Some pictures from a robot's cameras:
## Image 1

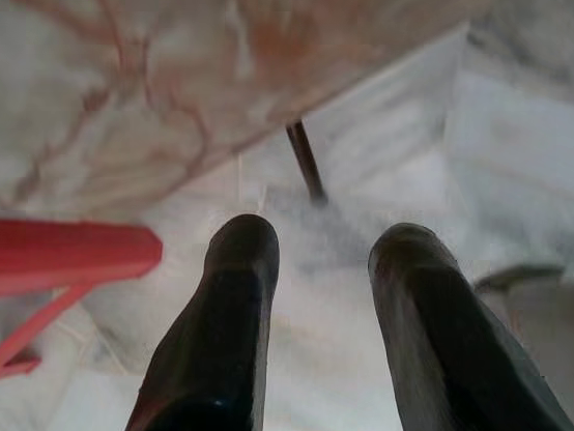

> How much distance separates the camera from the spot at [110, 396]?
67.9 cm
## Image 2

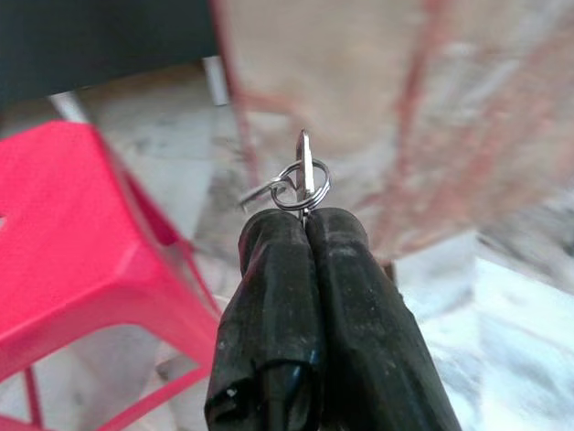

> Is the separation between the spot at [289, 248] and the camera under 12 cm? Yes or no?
Yes
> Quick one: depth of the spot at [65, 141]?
42.3 cm
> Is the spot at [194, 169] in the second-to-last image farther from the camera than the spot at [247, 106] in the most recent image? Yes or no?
Yes
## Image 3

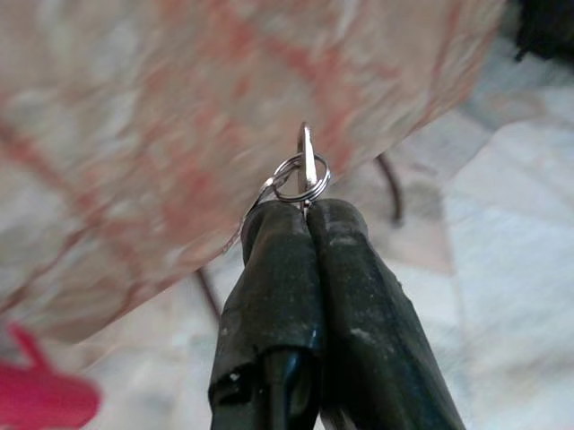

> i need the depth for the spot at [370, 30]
42.9 cm
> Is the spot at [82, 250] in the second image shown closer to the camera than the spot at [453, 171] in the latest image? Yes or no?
Yes
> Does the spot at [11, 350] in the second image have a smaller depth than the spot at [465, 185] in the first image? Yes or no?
Yes
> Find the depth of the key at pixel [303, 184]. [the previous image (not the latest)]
10.4 cm
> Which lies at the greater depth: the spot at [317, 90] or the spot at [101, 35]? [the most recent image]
The spot at [317, 90]
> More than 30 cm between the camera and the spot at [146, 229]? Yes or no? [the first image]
Yes
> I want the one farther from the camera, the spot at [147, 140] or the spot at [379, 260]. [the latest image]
The spot at [147, 140]
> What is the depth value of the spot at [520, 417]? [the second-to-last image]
65.5 cm
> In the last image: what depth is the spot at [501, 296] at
78.3 cm
